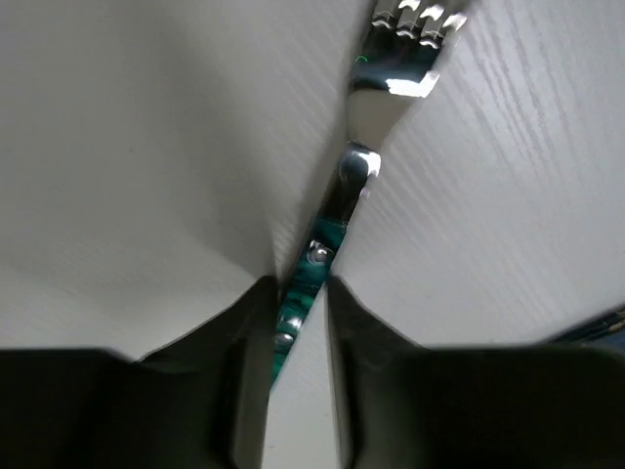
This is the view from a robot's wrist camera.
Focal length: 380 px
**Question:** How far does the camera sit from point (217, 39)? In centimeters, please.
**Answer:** 9.8

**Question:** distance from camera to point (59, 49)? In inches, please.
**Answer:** 3.8

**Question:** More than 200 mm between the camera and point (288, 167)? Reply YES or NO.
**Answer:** NO

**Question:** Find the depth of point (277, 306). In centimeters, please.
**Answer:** 14.8

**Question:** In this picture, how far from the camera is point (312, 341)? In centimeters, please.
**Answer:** 16.8

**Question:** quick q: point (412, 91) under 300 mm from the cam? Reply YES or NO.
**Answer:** YES

